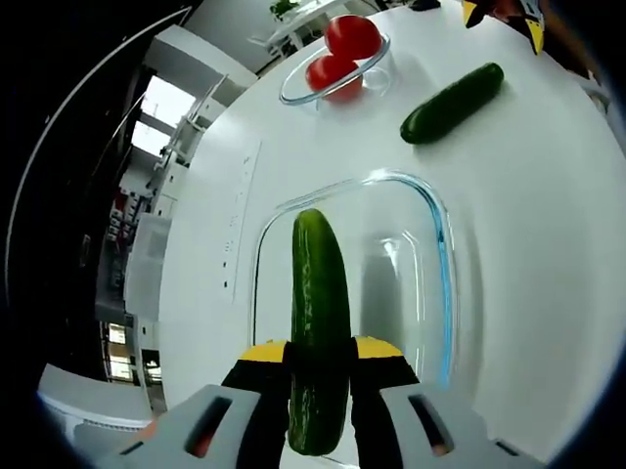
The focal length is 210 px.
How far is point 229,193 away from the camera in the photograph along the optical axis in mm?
374

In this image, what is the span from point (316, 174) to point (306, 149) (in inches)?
2.05

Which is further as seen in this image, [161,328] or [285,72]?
[161,328]

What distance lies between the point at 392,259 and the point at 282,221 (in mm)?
143

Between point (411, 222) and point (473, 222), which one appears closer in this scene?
point (473, 222)

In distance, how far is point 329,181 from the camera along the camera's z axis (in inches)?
8.63

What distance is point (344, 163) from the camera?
213 mm

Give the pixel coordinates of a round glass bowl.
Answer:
(293, 93)

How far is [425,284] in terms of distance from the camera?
13.4cm

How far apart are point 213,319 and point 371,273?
28.0cm

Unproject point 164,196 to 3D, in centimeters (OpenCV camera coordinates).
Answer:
(-159.5, -41.3, 167.0)

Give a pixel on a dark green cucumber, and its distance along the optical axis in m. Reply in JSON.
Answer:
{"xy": [319, 322], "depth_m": 0.093}

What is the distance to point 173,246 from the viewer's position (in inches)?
22.99

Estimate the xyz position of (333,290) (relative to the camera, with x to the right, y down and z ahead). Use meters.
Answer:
(0.007, 0.026, 0.100)

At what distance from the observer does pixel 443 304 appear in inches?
4.81

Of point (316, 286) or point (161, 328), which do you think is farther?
point (161, 328)

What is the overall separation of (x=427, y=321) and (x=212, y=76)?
4.15 meters

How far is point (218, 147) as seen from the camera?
54.4 cm

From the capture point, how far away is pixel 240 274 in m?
0.28

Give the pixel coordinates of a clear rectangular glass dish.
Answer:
(442, 254)
